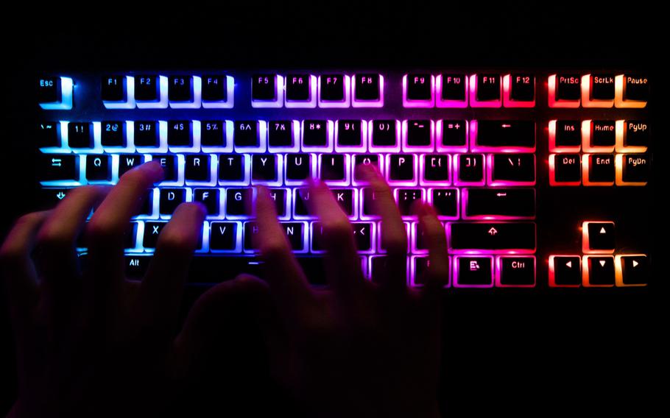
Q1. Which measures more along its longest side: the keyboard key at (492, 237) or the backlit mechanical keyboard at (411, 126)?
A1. backlit mechanical keyboard

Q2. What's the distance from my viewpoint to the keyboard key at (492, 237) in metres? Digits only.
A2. 0.257

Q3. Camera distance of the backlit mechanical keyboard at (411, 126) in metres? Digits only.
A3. 0.256

